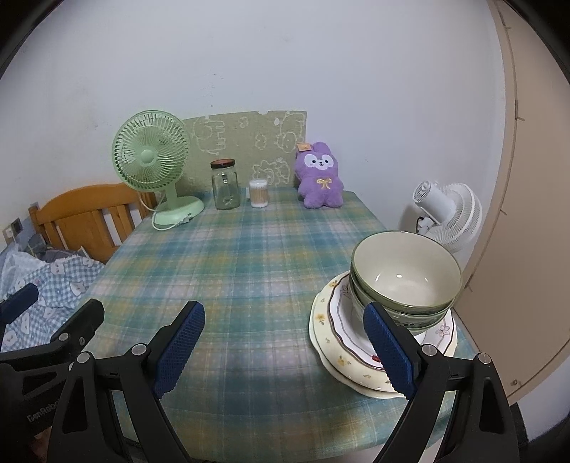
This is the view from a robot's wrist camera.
Assess: is the purple plush too wide for a finger spread of 5 centimeters?
Answer:
yep
Which horizontal direction does the bowl seen at x=404, y=270 take toward the green desk fan in this image, right or left?
Answer:
left
Does the purple plush lie closer to the camera than the bowl seen at x=404, y=270, or farther from it?
Answer:
farther
With the green desk fan as reference, answer right or left: where is the purple plush in the image?
Answer:
right
Against the green desk fan, is the bowl seen at x=404, y=270 farther from or nearer to the camera? Reply farther or closer.
Answer:
closer
can you tell me if the green desk fan is down or up from the bowl seen at x=404, y=270 in the picture?
Answer:
up
